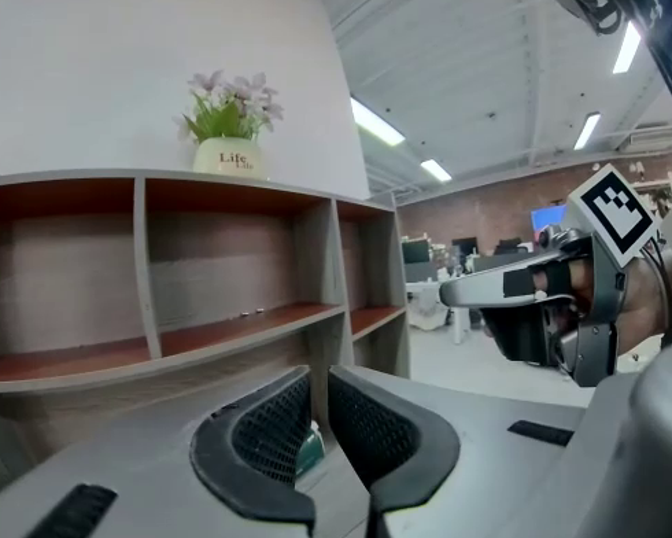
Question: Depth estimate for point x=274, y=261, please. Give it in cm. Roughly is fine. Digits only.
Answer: 43

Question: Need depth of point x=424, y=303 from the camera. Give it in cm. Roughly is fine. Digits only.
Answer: 309

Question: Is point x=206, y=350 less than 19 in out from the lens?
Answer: Yes

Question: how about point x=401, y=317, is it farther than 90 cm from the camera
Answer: No

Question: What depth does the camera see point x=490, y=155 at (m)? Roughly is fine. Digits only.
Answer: 3.46

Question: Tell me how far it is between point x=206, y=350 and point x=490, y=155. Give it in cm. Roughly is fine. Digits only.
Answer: 524

